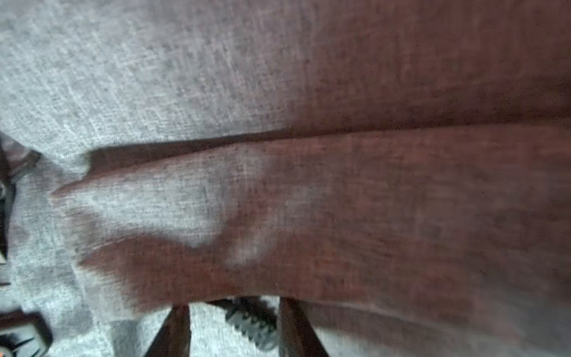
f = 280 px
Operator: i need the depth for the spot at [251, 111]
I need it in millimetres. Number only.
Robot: 78
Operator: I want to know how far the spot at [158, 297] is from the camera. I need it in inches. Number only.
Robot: 3.7
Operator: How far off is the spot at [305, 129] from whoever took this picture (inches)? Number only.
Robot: 3.2
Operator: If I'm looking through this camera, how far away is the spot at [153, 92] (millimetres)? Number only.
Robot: 74
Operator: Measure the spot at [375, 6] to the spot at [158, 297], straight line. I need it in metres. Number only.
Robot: 0.104
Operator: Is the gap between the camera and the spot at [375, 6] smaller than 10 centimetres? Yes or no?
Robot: Yes.
